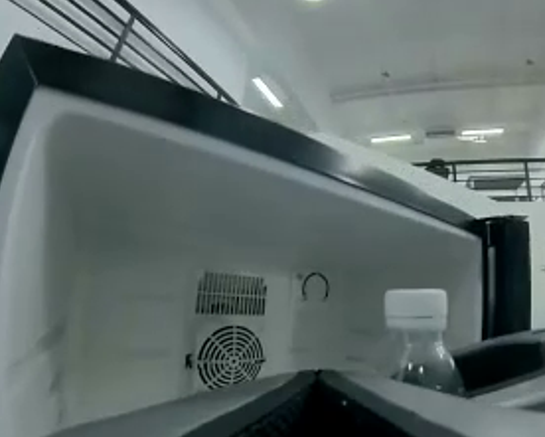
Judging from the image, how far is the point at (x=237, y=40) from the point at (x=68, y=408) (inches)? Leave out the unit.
214.2
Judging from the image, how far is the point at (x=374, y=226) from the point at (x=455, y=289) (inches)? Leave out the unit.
5.9
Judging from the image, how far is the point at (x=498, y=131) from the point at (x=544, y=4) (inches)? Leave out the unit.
163.4
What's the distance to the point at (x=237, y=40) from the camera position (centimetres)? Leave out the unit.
464.1
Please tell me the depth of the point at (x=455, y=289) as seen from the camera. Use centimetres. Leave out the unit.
29.1
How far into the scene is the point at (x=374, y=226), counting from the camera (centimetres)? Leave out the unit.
23.9
